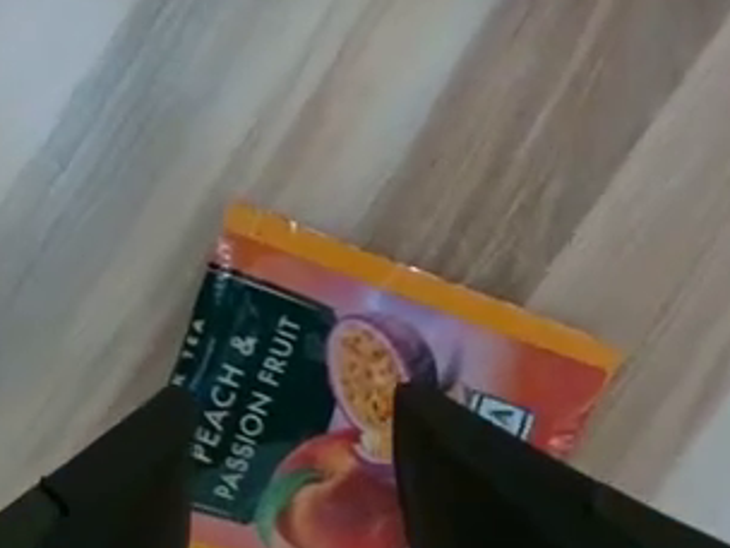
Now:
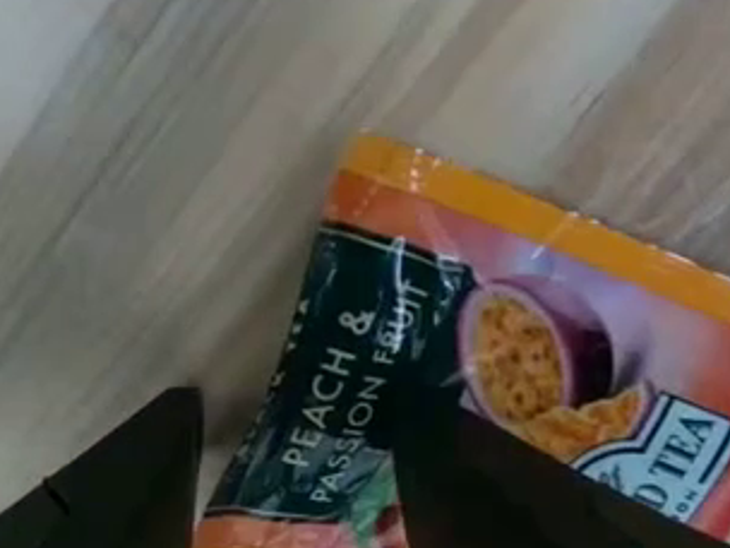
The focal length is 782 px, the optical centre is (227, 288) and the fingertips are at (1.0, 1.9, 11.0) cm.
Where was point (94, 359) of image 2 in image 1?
[41, 387]
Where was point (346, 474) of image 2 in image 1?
[245, 476]
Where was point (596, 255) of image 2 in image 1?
[419, 294]
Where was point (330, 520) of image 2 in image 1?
[234, 516]
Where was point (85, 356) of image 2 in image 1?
[34, 386]
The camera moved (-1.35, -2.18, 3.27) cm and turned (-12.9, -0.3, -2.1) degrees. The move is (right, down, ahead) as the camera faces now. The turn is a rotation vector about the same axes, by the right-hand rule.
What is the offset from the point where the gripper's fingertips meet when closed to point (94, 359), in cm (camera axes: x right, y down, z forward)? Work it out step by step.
Same point in image 1: (41, 387)
Lens distortion: small
Corrected for the turn = (41, 387) rotated by (12.9, 0.3, 2.1) degrees = (45, 203)
Shift in y = 203 − 359 = -156 px
Pixels from centre = 203 − 288 = -85 px
Depth = (focal length × move down − pixels from centre × move ahead) / shift = (782 × (-2.18) − (-85) × 3.27) / (-156) = (-1704.76 − (-277.95)) / (-156) = -1426.81 / (-156) = 9.1 cm
Right of the camera = (x − centre x) × depth / focal length = (94 − 227) × 9.1 / 782 = -1.5 cm
Down from the camera = (y − centre y) × depth / focal length = (359 − 288) × 9.1 / 782 = 0.8 cm
From the fingertips = (right, down, depth) − fingertips = (-1.5, 0.8, 9.1) − (1.0, 1.9, 11.0) = (-2.5, -1.1, -1.9) cm
Is that point where the fingertips would close? maybe
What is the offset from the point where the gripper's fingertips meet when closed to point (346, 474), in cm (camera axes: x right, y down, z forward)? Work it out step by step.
Same point in image 1: (245, 476)
Lens distortion: small
Corrected for the turn = (245, 476) rotated by (12.9, 0.3, 2.1) degrees = (245, 297)
Shift in y = 297 − 474 = -177 px
Pixels from centre = 297 − 288 = 9 px
Depth = (focal length × move down − pixels from centre × move ahead) / shift = (782 × (-2.18) − 9 × 3.27) / (-177) = (-1704.76 − 29.43) / (-177) = -1734.19 / (-177) = 9.8 cm
Right of the camera = (x − centre x) × depth / focal length = (346 − 227) × 9.8 / 782 = 1.5 cm
Down from the camera = (y − centre y) × depth / focal length = (474 − 288) × 9.8 / 782 = 2.3 cm
From the fingertips = (right, down, depth) − fingertips = (1.5, 2.3, 9.8) − (1.0, 1.9, 11.0) = (0.5, 0.4, -1.2) cm
Is that point where the fingertips would close? yes
